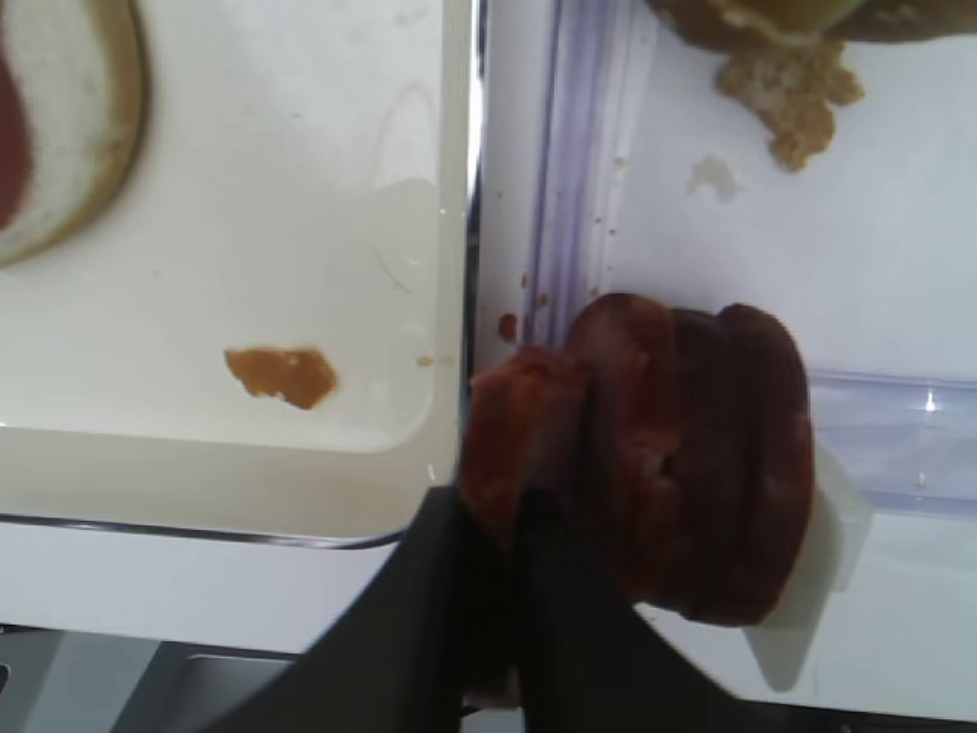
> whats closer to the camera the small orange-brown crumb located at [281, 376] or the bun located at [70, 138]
bun
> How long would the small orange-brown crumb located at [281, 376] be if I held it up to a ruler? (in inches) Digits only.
1.0
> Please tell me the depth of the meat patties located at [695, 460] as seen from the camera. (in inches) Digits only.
4.7
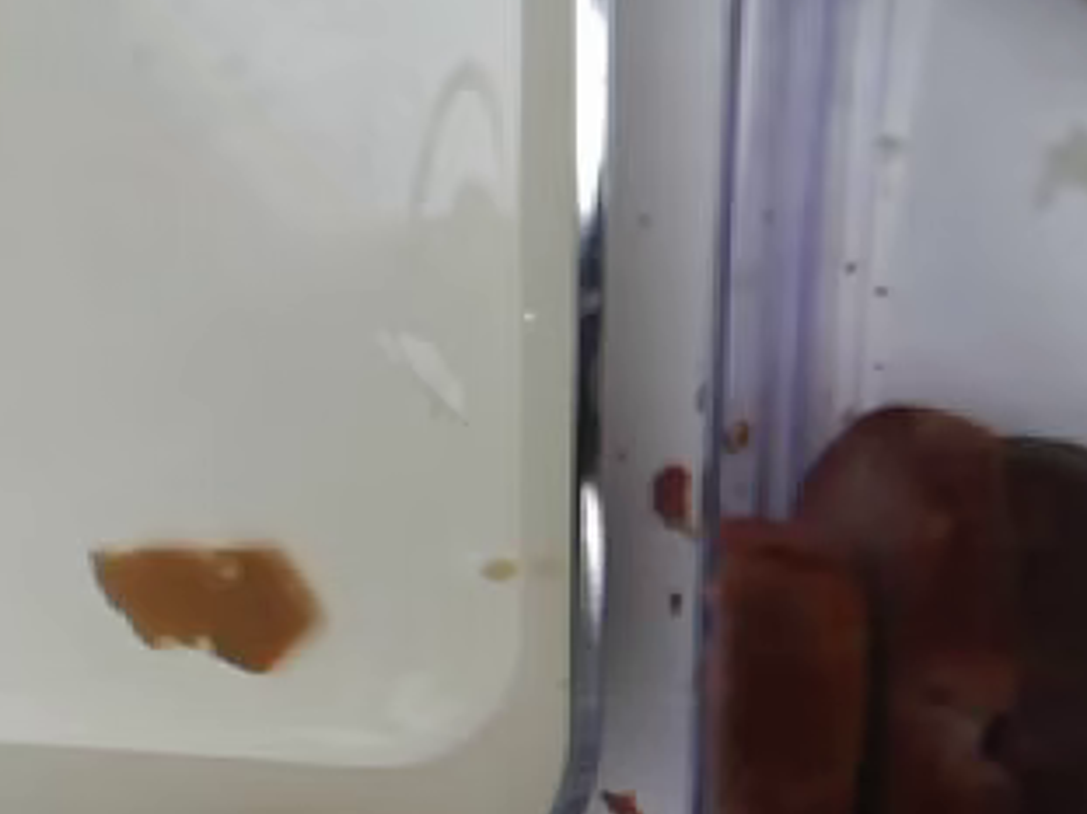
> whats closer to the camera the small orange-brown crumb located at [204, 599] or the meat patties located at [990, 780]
meat patties
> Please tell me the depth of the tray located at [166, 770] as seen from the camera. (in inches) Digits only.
8.1
